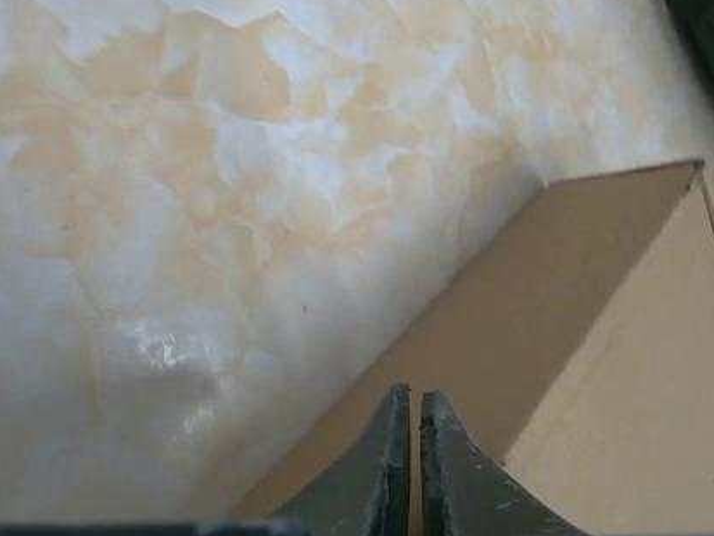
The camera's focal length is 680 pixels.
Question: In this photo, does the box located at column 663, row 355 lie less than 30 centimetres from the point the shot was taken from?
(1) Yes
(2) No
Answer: (1) Yes

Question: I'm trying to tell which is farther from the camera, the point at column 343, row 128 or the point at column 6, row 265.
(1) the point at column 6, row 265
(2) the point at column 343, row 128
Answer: (2) the point at column 343, row 128

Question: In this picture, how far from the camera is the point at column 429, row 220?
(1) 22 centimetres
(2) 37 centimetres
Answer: (1) 22 centimetres

